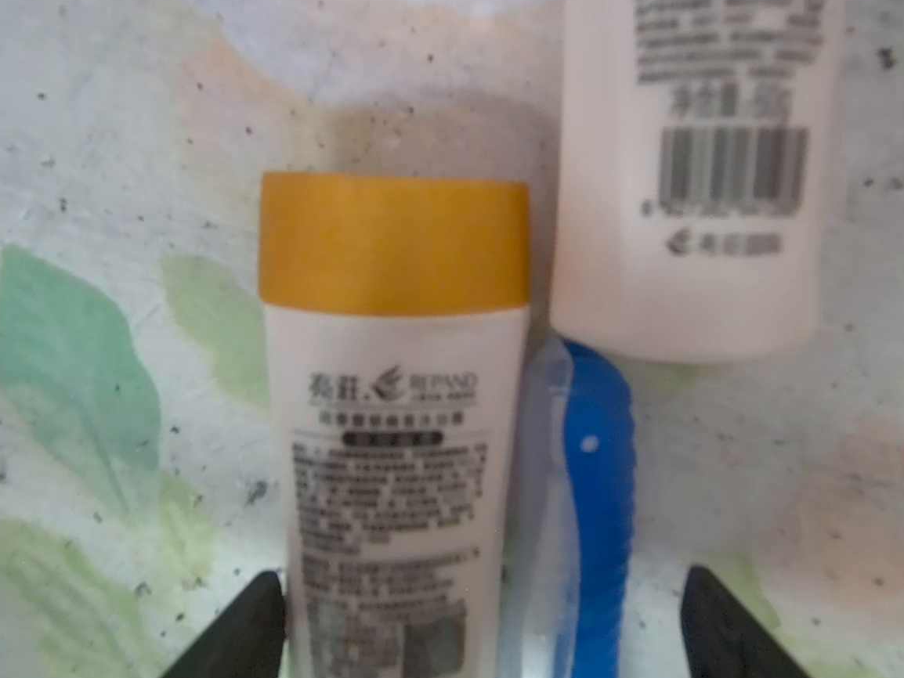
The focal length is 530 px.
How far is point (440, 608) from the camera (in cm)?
8.0
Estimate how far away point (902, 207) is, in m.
0.091
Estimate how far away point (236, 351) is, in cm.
9.9
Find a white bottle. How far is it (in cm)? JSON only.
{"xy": [414, 359], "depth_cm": 7.3}
